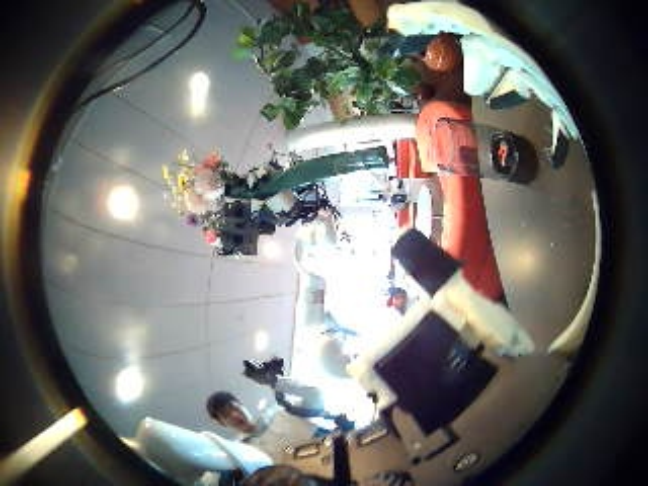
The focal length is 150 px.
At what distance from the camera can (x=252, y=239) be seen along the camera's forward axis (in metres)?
0.264

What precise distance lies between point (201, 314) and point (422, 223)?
9.855 feet

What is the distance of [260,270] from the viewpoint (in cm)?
225.2

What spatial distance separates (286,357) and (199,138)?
399.5 cm

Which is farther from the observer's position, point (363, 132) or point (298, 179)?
point (363, 132)

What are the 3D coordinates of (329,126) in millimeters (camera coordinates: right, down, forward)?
(195, -2192, 2548)

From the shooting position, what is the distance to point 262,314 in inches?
88.60

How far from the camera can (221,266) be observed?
1.649 meters

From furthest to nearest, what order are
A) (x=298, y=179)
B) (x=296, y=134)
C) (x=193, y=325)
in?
(x=296, y=134)
(x=193, y=325)
(x=298, y=179)

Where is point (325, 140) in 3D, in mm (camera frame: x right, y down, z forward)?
(120, -1971, 2730)

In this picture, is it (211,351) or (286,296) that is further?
(286,296)

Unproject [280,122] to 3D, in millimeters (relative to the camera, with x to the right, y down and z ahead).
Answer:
(-745, -2255, 2447)

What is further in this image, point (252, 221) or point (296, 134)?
point (296, 134)

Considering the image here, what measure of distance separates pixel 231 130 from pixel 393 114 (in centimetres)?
269.7

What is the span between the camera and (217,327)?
59.10 inches

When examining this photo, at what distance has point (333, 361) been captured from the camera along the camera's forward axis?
0.332 m

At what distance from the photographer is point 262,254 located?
7.558ft

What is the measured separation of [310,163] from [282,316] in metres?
3.069

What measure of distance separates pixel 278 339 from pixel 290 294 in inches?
36.42

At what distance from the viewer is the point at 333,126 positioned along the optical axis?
252.5cm

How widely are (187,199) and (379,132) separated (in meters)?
3.130

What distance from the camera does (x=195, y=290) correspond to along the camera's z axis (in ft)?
4.294

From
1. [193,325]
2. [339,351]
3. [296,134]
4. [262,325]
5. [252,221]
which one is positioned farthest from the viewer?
[296,134]
